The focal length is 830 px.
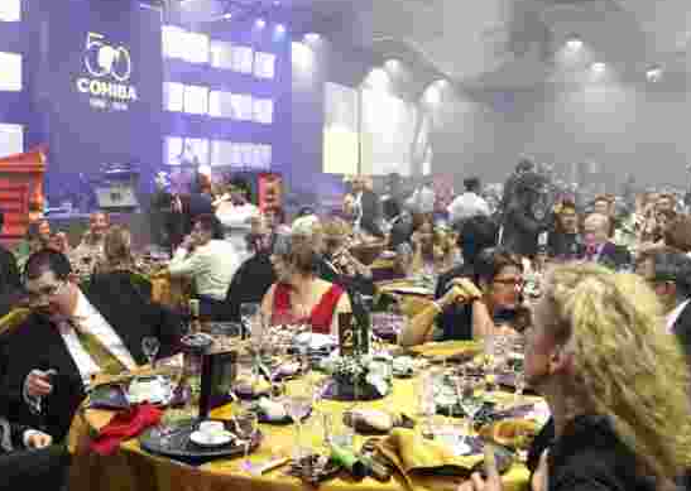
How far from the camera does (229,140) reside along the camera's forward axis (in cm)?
1675

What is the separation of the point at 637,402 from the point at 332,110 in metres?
18.8

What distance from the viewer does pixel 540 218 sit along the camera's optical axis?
8.19 metres

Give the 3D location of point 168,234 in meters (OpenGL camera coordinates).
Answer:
(-1.90, 0.12, -8.90)

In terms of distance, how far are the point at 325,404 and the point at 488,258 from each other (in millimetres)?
1656

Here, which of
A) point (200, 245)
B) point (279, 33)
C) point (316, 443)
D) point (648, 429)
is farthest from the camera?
point (279, 33)

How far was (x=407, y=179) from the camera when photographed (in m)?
19.9

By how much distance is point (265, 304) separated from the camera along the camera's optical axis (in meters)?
4.10

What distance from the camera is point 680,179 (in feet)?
52.7

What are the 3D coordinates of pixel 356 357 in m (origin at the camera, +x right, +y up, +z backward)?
(0.04, -0.41, -3.02)

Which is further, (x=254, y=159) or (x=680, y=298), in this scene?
(x=254, y=159)

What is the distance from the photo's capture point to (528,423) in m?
2.44

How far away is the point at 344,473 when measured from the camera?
212cm

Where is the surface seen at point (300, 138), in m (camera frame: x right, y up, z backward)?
(-1.03, 2.38, -18.84)

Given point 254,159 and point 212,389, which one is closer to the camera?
point 212,389

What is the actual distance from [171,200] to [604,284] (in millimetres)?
7881

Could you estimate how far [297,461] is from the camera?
2135 mm

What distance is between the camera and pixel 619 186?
1649 centimetres

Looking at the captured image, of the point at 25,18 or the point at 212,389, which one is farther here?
the point at 25,18

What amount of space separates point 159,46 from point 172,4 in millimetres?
1044

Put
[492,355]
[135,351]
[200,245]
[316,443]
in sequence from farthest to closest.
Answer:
[200,245]
[135,351]
[492,355]
[316,443]

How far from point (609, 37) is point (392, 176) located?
4932mm

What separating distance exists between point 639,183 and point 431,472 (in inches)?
600
